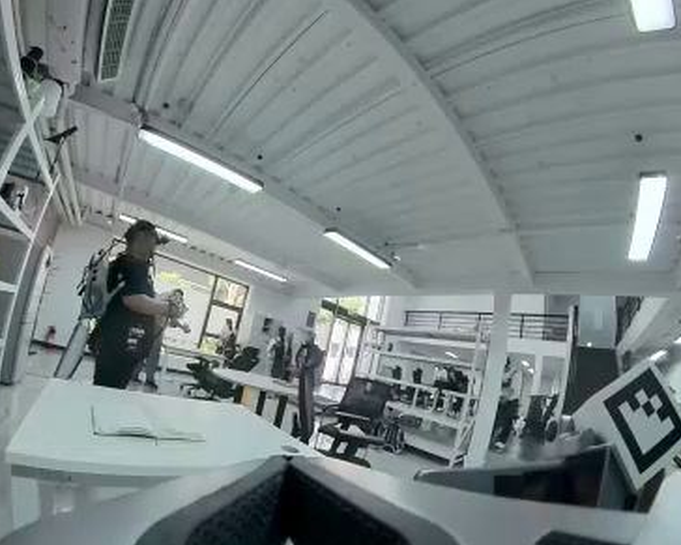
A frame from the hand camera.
distance camera to pixel 169,274 (m) = 4.02
deeper of the white table near 66,456 and pixel 328,216 = pixel 328,216
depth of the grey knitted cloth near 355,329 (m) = Grey knitted cloth not found
